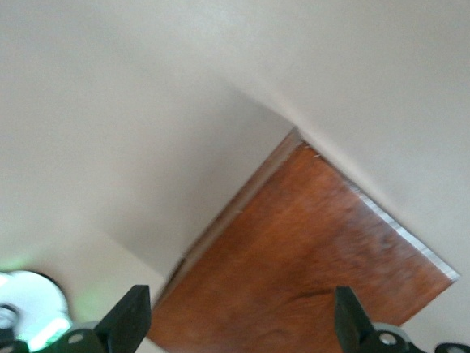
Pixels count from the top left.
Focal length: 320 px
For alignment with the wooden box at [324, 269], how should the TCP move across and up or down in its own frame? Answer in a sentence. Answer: Move 88 mm right and 64 mm down.
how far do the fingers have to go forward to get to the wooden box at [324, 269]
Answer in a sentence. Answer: The wooden box at [324, 269] is 221 mm ahead.
